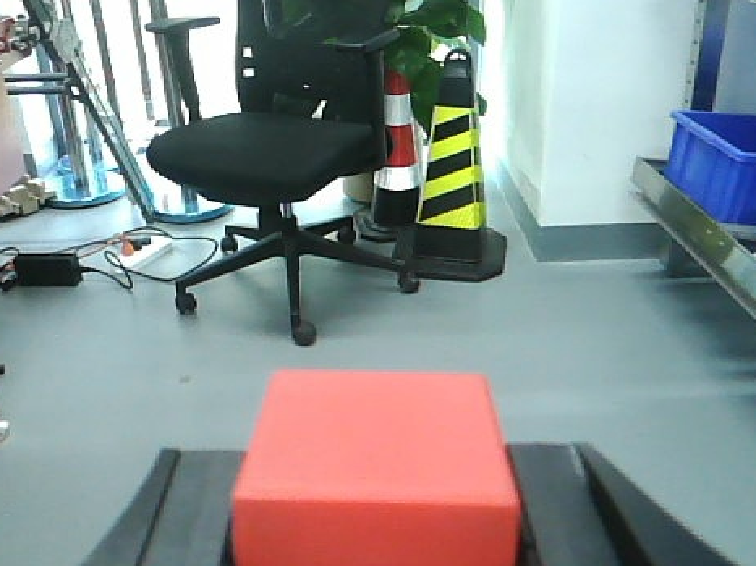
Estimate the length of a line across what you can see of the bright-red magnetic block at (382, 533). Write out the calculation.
Physical size ~ 3.0 cm
Edge pixels: (233, 533), (518, 533)
Size in pixels = 518 - 233 = 285 px
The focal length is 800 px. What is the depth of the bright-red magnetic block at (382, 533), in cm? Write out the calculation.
Distance = focal length * physical size / size in pixels = 800 * 3.0 / 285 = 8.4 cm
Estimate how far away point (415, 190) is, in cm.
253.3
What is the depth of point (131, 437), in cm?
165.9
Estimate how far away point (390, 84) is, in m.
2.39
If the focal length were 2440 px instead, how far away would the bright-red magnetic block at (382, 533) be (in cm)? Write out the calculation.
Distance = focal length * physical size / size in pixels = 2440 * 3.0 / 285 = 25.7 cm
